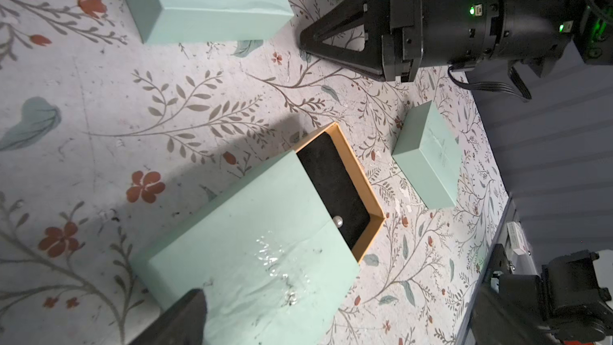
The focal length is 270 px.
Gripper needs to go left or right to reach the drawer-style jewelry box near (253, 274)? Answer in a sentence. To line up with the drawer-style jewelry box near (253, 274), the gripper must shift left.
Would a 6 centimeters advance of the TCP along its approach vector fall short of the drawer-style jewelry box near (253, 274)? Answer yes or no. no
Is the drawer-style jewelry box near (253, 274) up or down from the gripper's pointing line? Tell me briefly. You'd move down.
